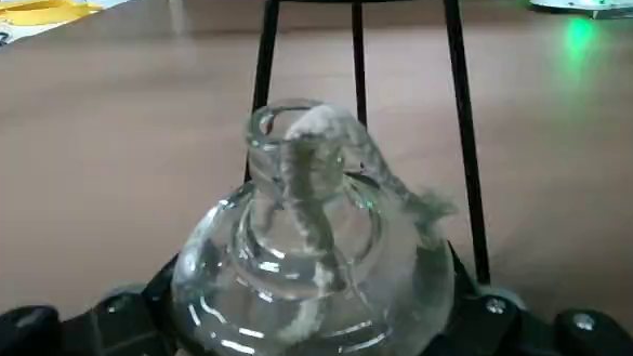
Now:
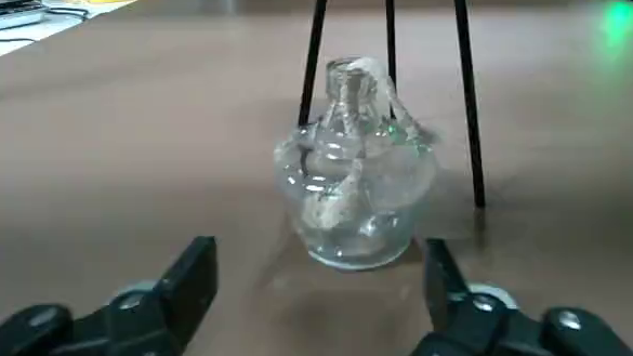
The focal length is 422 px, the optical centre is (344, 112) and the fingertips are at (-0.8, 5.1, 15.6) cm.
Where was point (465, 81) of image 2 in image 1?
[462, 125]
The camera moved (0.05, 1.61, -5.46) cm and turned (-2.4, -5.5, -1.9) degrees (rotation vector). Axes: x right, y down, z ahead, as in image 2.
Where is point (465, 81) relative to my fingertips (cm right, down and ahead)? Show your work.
In image 1: (462, 125)
Lens distortion: small
Without the rotation = (462, 125) rotated by (2.4, 5.5, 1.9) degrees = (507, 112)
Parallax in x = 507 - 465 = 42 px
Pixels from centre = 507 - 344 = 163 px
Depth = (focal length * move right - pixels from centre * move ahead) / parallax = (422 * 0.05 - 163 * (-5.46)) / 42 = (21.1 - (-889.98)) / 42 = 911.08 / 42 = 21.7 cm
Right of the camera = (x - centre x) * depth / focal length = (465 - 344) * 21.7 / 422 = 6.2 cm
Down from the camera = (y - centre y) * depth / focal length = (81 - 112) * 21.7 / 422 = -1.6 cm
Offset = (right, down, depth) - fingertips = (6.2, -1.6, 21.7) - (-0.8, 5.1, 15.6) = (7.0, -6.7, 6.1) cm
If I closed now, would that point be between the fingertips? no
